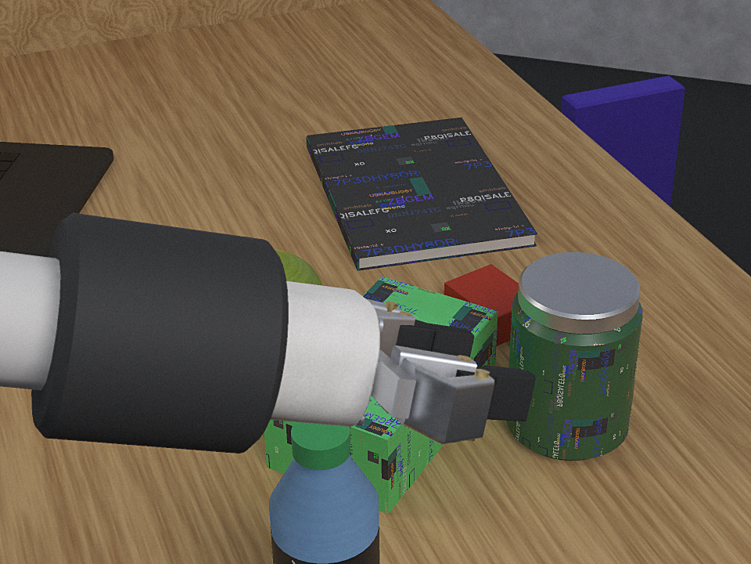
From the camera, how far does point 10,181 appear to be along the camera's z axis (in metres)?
1.20

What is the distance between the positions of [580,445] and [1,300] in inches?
21.82

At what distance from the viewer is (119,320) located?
1.246 ft

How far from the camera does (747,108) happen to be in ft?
10.54

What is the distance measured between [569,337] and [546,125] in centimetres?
51.4

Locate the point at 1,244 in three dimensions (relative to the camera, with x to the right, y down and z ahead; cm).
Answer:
(-31.4, -3.1, 110.5)

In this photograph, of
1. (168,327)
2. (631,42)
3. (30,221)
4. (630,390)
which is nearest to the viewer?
(168,327)

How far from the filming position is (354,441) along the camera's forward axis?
825mm

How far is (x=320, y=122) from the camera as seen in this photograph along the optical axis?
131.5cm

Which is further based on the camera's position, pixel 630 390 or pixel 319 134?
pixel 319 134

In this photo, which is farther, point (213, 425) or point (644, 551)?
point (644, 551)

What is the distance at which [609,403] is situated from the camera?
856 mm

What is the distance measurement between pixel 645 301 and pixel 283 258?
0.29 m

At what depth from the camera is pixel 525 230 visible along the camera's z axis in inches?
43.73

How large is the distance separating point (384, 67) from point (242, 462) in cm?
65.0

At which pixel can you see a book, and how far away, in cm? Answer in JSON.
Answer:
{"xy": [416, 193], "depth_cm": 116.6}

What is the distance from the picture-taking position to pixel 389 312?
1.551ft

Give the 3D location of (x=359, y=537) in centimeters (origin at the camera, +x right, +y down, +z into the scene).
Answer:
(-0.8, 13.2, 67.8)

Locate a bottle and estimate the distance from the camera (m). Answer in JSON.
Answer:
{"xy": [324, 503], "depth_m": 0.667}
